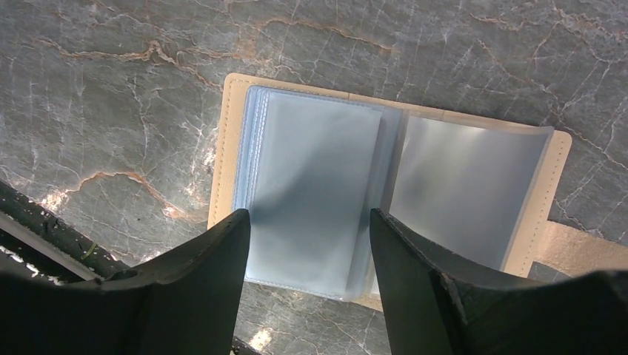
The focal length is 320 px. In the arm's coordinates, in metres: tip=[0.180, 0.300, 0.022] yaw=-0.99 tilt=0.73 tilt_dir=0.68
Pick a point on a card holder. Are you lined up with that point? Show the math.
Card holder: at (474, 178)
Where the gripper would land, going straight down: (310, 214)
Error right in the image ≈ 0.073 m
Error up in the image ≈ 0.018 m
Image right, in the arm's axes = (cos(yaw), sin(yaw)) = (cos(-0.99), sin(-0.99)) = (0.549, -0.836)
Image up, in the arm's axes = (-sin(yaw), cos(yaw)) = (0.836, 0.549)
Move = error right * image right + error up * image up = 0.073 * (0.549, -0.836) + 0.018 * (0.836, 0.549) = (0.055, -0.051) m
Goal = tip + move = (0.180, 0.300) + (0.055, -0.051) = (0.235, 0.249) m
Distance to move = sqrt(0.055^2 + (-0.051)^2) = 0.075 m
Lined up (within 0.02 m)? 0.075 >= 0.02, so no
